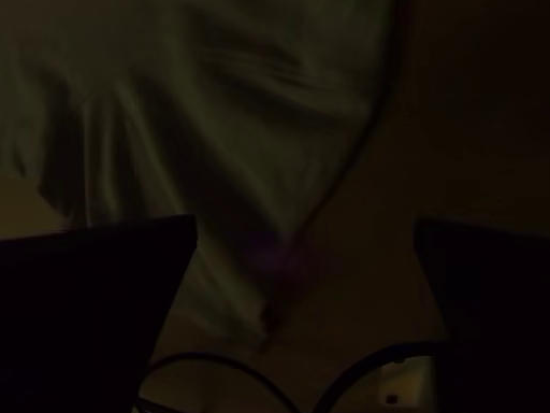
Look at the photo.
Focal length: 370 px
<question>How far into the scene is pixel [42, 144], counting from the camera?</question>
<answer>20.3 cm.</answer>
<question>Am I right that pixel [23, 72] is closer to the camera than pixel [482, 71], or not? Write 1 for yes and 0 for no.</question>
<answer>0</answer>
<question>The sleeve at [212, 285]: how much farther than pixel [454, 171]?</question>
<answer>4.9 cm.</answer>
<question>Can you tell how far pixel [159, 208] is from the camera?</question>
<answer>19.6 cm.</answer>
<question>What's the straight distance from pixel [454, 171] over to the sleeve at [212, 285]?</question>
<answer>13.7 cm.</answer>
